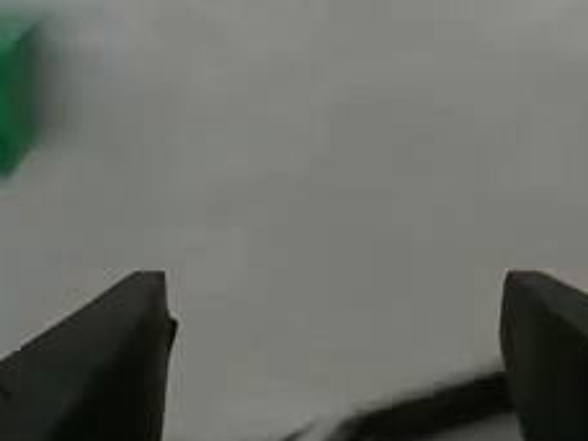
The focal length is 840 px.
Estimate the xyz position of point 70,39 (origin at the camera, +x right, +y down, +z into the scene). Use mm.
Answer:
(-51, -41, 186)

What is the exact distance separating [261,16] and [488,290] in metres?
0.094

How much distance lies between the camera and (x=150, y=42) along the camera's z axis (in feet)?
0.613

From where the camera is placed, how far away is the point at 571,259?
21.9 cm

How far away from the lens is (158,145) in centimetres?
20.0

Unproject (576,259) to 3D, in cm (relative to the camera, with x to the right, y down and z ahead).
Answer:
(7.1, 0.9, 21.9)

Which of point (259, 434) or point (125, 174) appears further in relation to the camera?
point (259, 434)

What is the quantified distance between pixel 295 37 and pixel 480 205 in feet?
0.208

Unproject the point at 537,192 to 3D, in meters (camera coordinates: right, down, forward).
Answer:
(0.059, -0.007, 0.208)

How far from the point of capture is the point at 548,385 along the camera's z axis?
92mm

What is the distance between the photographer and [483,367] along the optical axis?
236 millimetres

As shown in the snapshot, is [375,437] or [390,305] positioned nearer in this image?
[390,305]

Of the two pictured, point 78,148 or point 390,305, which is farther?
point 390,305

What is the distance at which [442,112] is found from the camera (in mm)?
197

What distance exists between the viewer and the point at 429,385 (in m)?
0.239

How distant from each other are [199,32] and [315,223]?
57 millimetres

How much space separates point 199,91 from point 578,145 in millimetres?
91

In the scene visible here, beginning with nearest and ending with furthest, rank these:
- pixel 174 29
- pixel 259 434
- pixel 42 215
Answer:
pixel 174 29
pixel 42 215
pixel 259 434

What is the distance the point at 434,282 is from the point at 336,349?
0.109 feet

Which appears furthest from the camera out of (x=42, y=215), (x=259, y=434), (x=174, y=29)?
(x=259, y=434)

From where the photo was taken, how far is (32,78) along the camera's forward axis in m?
0.187

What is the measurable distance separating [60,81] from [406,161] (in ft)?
0.277

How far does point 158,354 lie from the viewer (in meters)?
0.096
